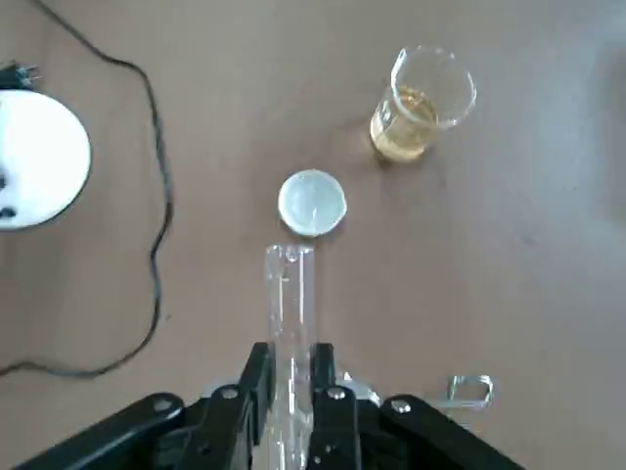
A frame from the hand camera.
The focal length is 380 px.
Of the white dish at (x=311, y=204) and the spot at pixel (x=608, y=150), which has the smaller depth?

That's the white dish at (x=311, y=204).

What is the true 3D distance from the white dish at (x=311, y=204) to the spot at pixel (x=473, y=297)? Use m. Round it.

They're about 0.20 metres apart.

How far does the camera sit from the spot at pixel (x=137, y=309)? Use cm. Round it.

Its depth is about 37 centimetres.

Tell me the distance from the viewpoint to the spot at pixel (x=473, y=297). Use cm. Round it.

41 centimetres.

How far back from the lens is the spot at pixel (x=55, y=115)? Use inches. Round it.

Roughly 15 inches from the viewpoint.

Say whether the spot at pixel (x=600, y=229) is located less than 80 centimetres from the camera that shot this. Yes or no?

Yes

